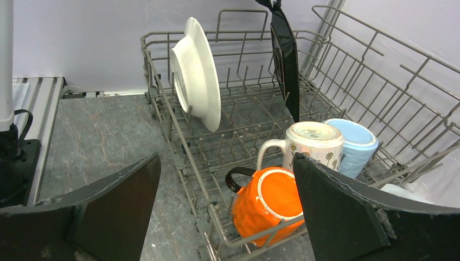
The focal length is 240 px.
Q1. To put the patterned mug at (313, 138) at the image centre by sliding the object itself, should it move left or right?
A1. left

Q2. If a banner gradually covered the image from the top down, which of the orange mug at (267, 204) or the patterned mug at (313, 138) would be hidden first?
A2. the patterned mug

